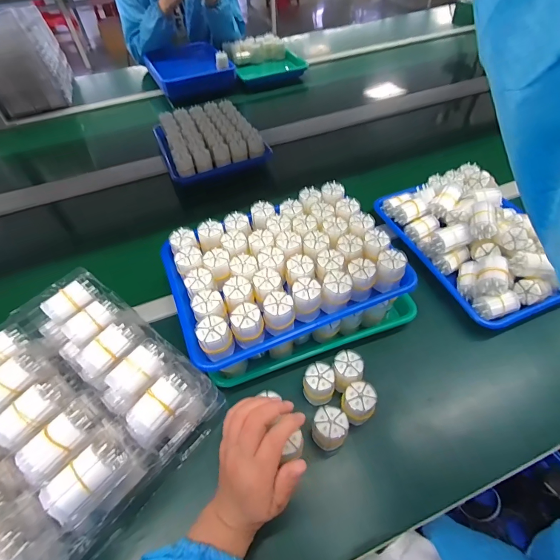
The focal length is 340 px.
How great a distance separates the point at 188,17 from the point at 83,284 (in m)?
1.328

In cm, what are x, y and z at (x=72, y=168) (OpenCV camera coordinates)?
(-79.1, -42.4, 130.1)

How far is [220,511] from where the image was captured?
353 millimetres

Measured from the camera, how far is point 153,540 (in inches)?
19.06

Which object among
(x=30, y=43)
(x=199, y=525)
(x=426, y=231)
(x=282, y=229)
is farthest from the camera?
(x=30, y=43)

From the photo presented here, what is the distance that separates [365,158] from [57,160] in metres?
1.128

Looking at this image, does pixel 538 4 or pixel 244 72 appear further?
pixel 244 72

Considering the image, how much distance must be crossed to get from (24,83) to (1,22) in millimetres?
160

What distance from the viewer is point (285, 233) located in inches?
19.94

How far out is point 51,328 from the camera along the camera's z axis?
1.562 ft

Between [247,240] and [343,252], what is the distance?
0.462 ft

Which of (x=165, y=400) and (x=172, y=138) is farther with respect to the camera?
(x=172, y=138)

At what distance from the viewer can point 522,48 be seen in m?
0.185

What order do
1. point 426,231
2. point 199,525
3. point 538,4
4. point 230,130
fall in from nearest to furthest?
point 538,4
point 199,525
point 426,231
point 230,130

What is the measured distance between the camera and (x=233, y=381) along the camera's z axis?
0.482 meters

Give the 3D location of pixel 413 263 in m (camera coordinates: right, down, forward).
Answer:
(0.246, -0.031, 0.627)

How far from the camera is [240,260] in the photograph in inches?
18.70

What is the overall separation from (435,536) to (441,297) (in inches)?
13.68

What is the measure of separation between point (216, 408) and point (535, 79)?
444 mm

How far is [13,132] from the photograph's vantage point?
1136 millimetres

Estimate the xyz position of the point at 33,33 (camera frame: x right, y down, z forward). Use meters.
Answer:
(-0.772, -0.771, 1.069)

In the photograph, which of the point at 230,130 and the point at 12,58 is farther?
the point at 12,58

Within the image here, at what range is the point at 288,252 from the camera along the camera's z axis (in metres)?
0.487
